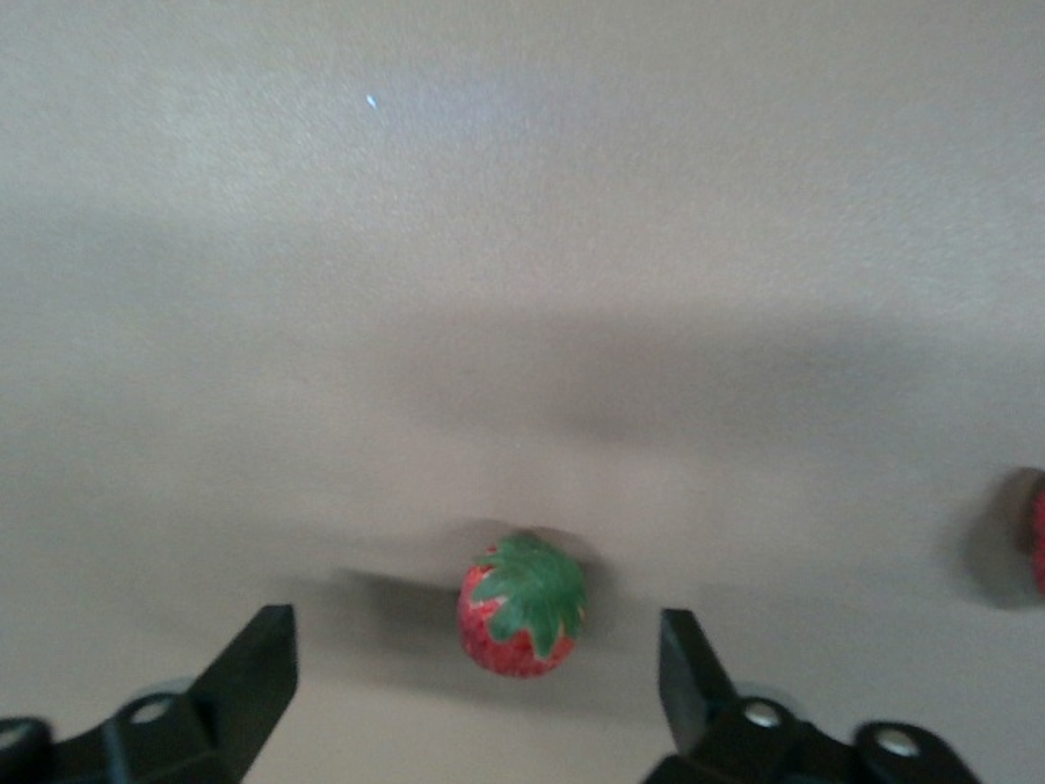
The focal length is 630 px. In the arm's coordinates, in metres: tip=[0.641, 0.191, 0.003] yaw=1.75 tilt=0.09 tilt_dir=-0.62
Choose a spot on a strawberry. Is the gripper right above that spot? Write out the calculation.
Strawberry: pixel (520, 605)
Where the gripper would land: (485, 624)
Gap right in the picture ≈ 0.010 m
Gap up in the picture ≈ 0.015 m
Picture right, in the arm's axes = (cos(yaw), sin(yaw)) = (cos(1.75), sin(1.75)) = (-0.178, 0.984)
Picture up, in the arm's axes = (-sin(yaw), cos(yaw)) = (-0.984, -0.178)
Move = gap right * picture right + gap up * picture up = 0.010 * (-0.178, 0.984) + 0.015 * (-0.984, -0.178) = (-0.017, 0.007) m
New position = tip + move = (0.641, 0.191) + (-0.017, 0.007) = (0.624, 0.198) m
Length of the move = sqrt((-0.017)^2 + 0.007^2) = 0.018 m
Lined up (within 0.02 m)? 0.018 < 0.02, so yes
